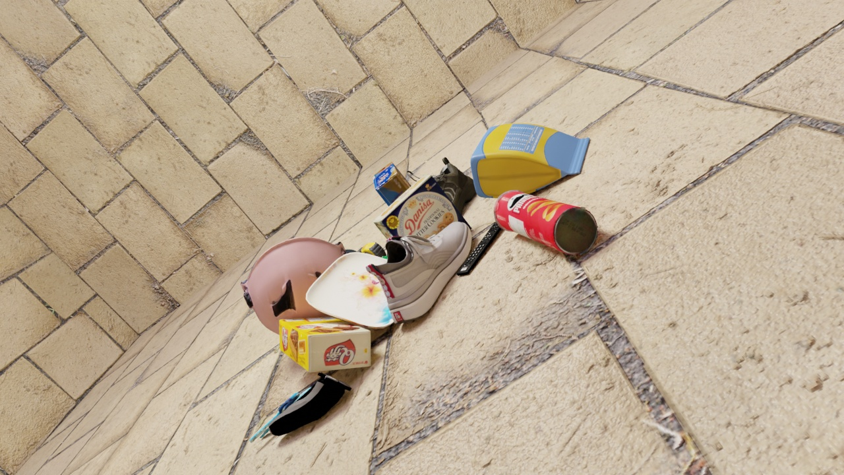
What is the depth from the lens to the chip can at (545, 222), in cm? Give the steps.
Edge pixels: (494, 209), (597, 236)
Actual span across the view ≈ 16.5 cm
Span in pixels = √((597 − 494)² + (236 − 209)²) = 106 px
Focal length ≈ 610 px
Depth = focal length × actual span ÷ span in pixels = 610 × 16.5 ÷ 106 = 95.0 cm
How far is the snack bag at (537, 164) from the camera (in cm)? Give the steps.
Edge pixels: (470, 163), (587, 148)
Actual span across the view ≈ 23.2 cm
Span in pixels = √((587 − 470)² + (163 − 148)²) = 118 px
Depth = focal length × actual span ÷ span in pixels = 610 × 23.2 ÷ 118 = 119.9 cm
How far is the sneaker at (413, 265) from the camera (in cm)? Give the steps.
Edge pixels: (381, 288), (472, 240)
Actual span across the view ≈ 18.6 cm
Span in pixels = √((472 − 381)² + (288 − 240)²) = 103 px
Depth = focal length × actual span ÷ span in pixels = 610 × 18.6 ÷ 103 = 110.2 cm
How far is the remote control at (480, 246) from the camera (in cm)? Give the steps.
Edge pixels: (498, 225), (459, 276)
Actual span across the view ≈ 11.6 cm
Span in pixels = √((498 − 459)² + (276 − 225)²) = 64 px
Depth = focal length × actual span ÷ span in pixels = 610 × 11.6 ÷ 64 = 110.6 cm
